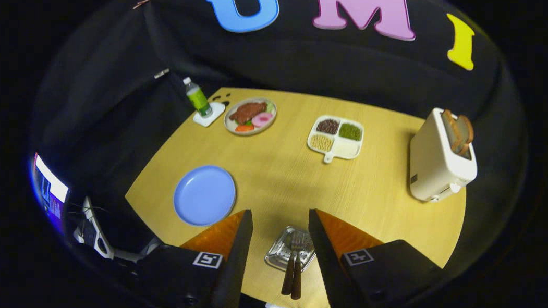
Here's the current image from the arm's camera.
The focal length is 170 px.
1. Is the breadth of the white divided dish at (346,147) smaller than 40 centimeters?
yes
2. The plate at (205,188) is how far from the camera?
about 45.1 centimeters
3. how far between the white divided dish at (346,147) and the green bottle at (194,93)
about 60.3 centimeters
